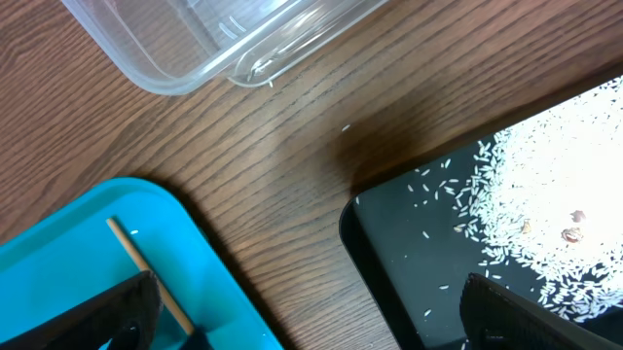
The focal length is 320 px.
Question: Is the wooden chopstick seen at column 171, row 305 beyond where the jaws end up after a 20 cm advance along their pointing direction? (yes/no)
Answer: No.

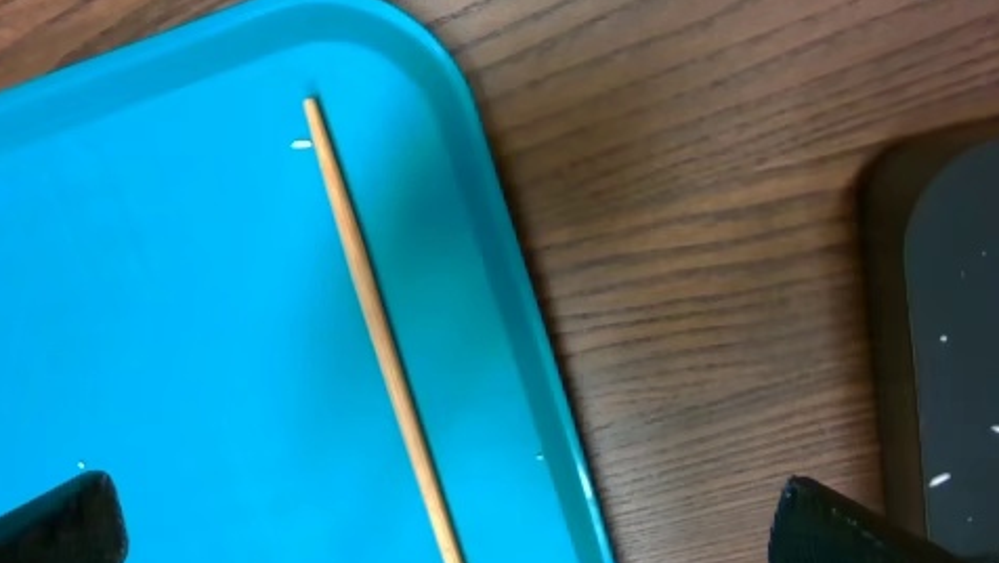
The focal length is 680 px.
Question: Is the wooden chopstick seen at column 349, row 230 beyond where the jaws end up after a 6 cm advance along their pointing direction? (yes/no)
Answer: Yes.

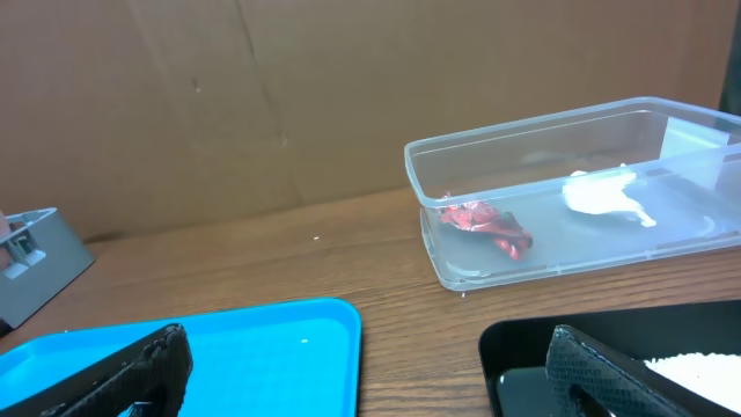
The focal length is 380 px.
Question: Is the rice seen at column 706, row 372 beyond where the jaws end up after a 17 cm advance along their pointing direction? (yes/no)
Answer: No.

